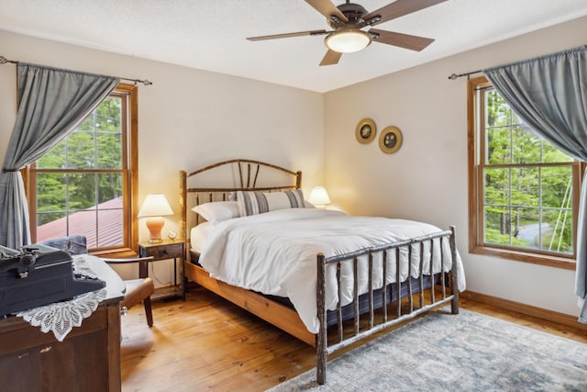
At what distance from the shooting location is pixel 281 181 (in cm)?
497

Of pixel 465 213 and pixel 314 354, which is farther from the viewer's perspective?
pixel 465 213

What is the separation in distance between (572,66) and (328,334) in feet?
9.68

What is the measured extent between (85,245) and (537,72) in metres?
4.25

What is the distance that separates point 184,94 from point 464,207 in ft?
11.1

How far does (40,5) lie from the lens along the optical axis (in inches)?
104

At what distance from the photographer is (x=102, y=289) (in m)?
1.52

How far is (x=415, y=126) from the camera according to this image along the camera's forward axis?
421 cm

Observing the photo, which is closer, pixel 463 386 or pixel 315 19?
pixel 463 386

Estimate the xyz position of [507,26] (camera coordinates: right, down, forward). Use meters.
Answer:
(1.88, -1.49, 3.09)

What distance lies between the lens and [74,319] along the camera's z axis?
133cm

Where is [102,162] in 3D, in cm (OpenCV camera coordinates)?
(-200, -35, 367)

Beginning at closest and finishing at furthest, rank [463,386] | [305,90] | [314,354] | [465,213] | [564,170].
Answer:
1. [463,386]
2. [314,354]
3. [564,170]
4. [465,213]
5. [305,90]

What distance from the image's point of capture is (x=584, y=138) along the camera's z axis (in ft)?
9.40

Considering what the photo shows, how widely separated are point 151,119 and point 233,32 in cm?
139

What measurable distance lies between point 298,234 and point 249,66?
2.34m

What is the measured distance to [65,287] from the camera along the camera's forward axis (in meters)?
1.39

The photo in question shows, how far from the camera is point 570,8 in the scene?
2789mm

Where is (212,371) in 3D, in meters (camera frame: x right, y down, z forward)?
(-0.54, 1.16, 2.34)

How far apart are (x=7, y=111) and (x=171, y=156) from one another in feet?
4.87

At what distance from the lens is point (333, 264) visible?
2322 mm

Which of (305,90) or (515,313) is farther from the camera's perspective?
(305,90)

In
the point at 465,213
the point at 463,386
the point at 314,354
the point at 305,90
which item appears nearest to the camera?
the point at 463,386
